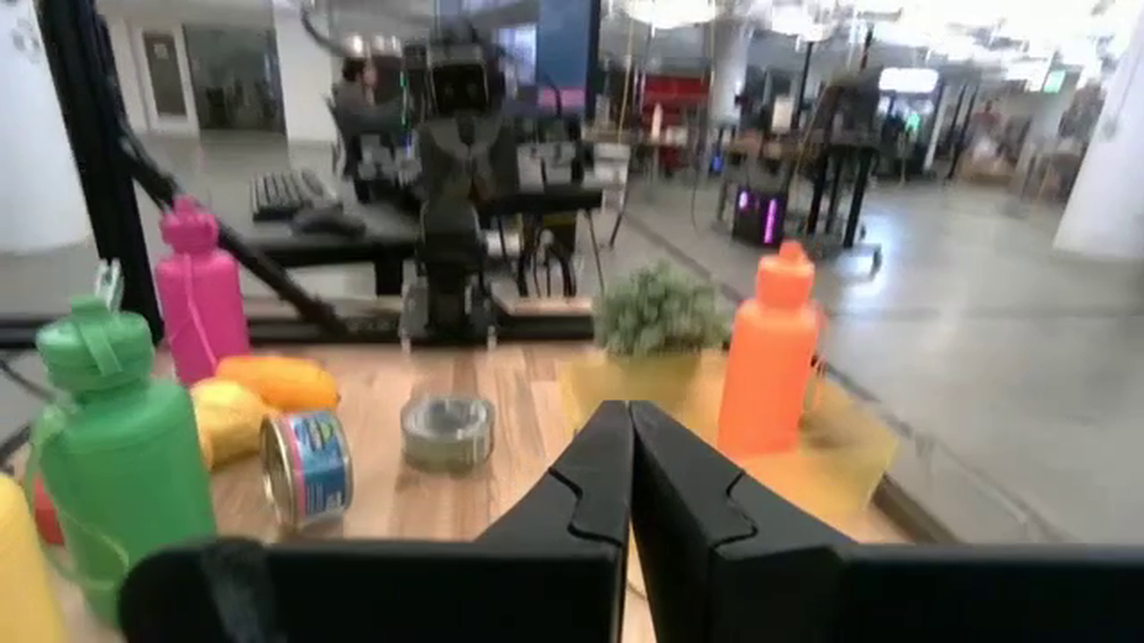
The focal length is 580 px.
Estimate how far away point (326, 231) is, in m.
0.99
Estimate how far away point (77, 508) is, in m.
0.31
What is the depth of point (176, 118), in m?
4.45
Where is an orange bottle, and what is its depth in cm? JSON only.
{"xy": [776, 318], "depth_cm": 50.6}
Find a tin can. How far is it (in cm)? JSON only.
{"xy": [308, 467], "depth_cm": 39.6}
